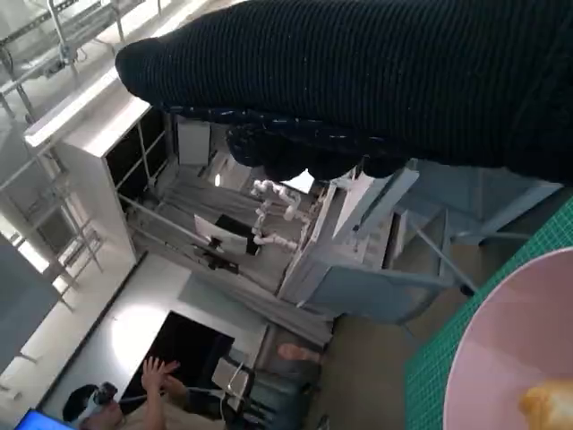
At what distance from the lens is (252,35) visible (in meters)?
0.076

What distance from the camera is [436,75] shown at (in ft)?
0.213

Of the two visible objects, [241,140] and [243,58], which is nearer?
[243,58]

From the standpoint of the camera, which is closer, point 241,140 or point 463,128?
point 463,128

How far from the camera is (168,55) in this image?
84 mm

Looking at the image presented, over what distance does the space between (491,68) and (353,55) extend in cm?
2.4

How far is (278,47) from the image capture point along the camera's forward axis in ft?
0.242

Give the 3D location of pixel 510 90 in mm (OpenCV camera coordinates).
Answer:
(38, -21, 60)

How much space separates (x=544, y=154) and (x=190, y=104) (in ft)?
0.242

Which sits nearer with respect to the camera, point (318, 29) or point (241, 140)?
point (318, 29)

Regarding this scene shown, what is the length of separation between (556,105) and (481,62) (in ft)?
0.045

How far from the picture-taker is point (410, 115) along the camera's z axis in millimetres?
69

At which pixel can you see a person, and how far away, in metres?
(152,393), 1.332 metres

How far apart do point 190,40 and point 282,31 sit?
0.075ft

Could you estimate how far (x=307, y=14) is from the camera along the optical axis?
0.241ft

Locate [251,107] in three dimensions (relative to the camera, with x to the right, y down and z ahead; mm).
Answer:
(-8, -24, 81)

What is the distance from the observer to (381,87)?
2.72 inches

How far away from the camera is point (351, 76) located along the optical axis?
7.1 cm
